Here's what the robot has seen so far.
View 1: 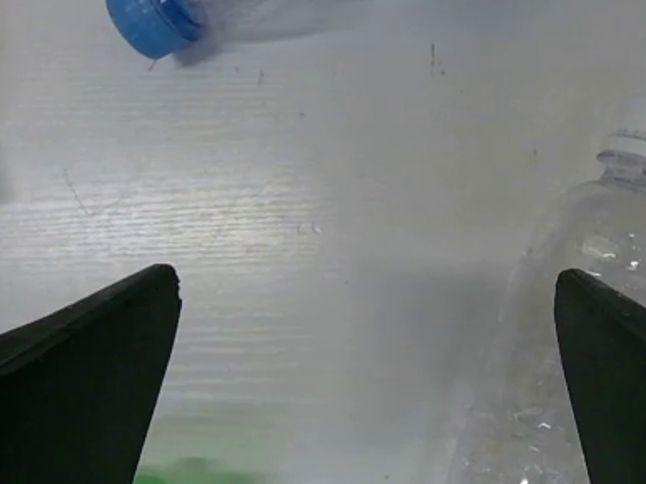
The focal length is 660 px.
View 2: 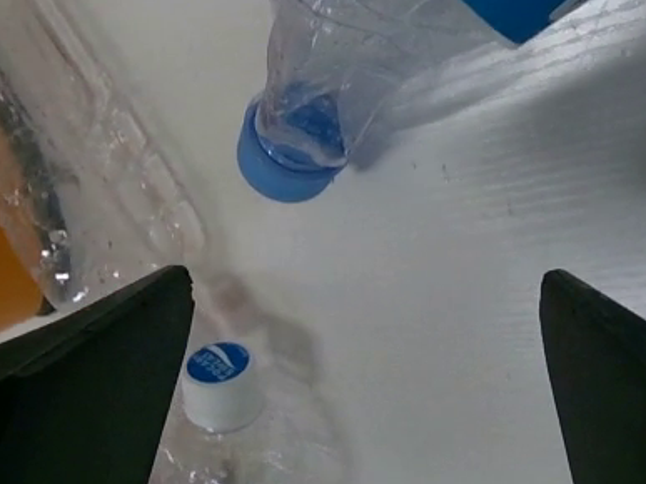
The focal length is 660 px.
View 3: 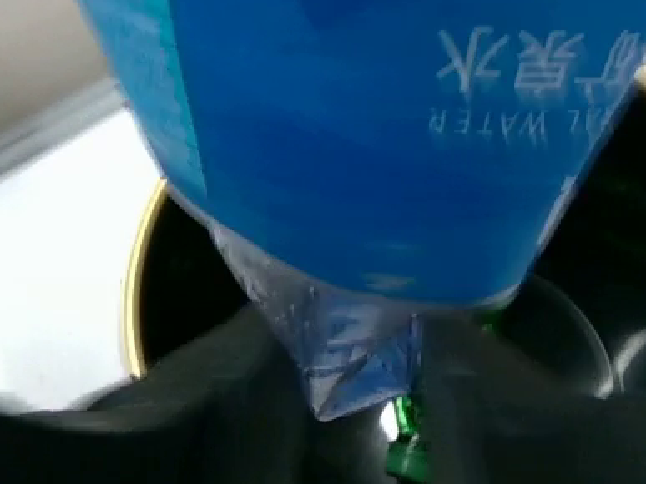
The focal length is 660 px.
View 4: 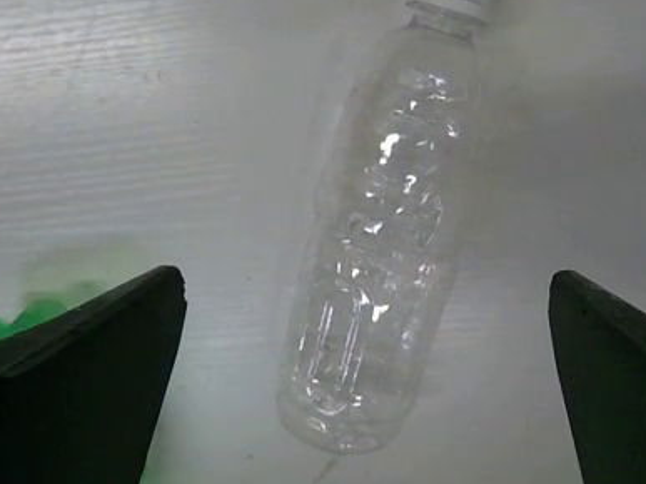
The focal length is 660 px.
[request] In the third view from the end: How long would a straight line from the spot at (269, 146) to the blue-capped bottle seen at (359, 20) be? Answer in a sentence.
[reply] The direct distance between the spot at (269, 146) and the blue-capped bottle seen at (359, 20) works out to 5.8 cm.
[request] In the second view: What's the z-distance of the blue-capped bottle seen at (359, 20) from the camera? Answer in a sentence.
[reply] Looking through the camera, the blue-capped bottle seen at (359, 20) is about 13.7 cm away.
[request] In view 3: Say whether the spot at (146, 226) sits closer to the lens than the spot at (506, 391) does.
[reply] no
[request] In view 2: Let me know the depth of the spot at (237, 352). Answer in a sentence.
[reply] The range from the camera to the spot at (237, 352) is 27.2 cm.
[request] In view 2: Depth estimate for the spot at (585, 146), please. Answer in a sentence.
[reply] The z-distance from the camera to the spot at (585, 146) is 15.6 cm.
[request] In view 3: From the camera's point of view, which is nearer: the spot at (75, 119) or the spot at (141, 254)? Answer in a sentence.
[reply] When the spot at (75, 119) and the spot at (141, 254) are compared by distance to the camera, the closer is the spot at (141, 254).
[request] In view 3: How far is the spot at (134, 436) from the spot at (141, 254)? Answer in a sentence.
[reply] The distance from the spot at (134, 436) to the spot at (141, 254) is 20.6 cm.
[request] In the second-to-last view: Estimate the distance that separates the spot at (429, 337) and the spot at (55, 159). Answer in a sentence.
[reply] Measured in 3D, the distance from the spot at (429, 337) to the spot at (55, 159) is 62.6 cm.
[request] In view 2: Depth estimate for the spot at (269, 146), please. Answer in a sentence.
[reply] Relative to the camera, the spot at (269, 146) sits at a depth of 18.6 cm.
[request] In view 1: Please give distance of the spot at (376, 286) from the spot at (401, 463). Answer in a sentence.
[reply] The distance of the spot at (376, 286) from the spot at (401, 463) is about 6.9 cm.
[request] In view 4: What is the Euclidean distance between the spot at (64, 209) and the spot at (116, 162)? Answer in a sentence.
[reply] From the spot at (64, 209) to the spot at (116, 162) it is 3.3 cm.
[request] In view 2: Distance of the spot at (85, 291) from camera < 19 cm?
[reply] no
